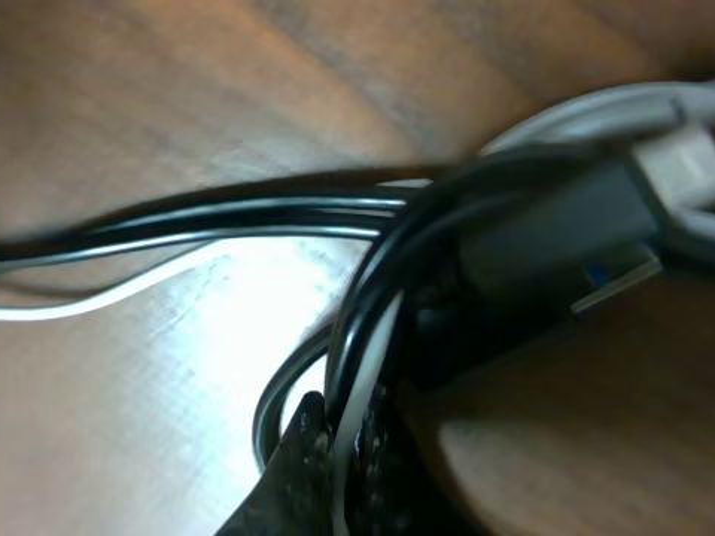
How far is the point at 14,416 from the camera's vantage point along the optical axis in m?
0.127

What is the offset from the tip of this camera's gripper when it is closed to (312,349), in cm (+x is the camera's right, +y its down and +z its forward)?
(-0.4, -1.8, 0.4)

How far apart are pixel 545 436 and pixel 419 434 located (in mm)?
24

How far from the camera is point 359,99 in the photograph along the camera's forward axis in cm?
8.5

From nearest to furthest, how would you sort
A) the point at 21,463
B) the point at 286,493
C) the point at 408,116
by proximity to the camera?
the point at 286,493, the point at 408,116, the point at 21,463

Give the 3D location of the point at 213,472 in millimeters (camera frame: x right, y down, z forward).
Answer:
(-35, 50, 117)

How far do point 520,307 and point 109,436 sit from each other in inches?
4.18

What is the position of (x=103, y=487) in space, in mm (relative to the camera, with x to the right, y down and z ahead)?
(-69, 60, 127)

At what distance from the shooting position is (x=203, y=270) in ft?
0.334

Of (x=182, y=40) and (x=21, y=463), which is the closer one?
(x=182, y=40)

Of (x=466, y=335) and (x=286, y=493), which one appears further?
(x=466, y=335)

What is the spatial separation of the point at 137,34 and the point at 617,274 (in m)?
0.095

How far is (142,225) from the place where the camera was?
10.0cm

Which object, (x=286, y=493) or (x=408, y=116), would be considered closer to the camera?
(x=286, y=493)

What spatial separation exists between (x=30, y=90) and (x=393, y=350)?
0.307 feet

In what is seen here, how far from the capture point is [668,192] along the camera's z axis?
6.8cm

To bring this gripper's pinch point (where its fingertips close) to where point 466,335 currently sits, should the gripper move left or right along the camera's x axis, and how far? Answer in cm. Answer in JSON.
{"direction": "right", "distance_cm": 2.4}

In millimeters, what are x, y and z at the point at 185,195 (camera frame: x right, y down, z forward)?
(-35, -15, 98)

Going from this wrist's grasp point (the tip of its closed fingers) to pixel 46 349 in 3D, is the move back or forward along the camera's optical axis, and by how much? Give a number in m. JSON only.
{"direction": "forward", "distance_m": 0.023}

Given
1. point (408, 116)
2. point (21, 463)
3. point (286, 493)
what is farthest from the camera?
point (21, 463)

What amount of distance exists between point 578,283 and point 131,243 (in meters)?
0.087

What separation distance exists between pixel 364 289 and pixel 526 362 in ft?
0.112

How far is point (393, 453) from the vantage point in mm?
69

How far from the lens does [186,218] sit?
0.319 feet

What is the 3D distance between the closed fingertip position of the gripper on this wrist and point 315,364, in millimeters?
16

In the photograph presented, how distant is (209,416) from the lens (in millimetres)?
112

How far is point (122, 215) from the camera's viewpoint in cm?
10.2
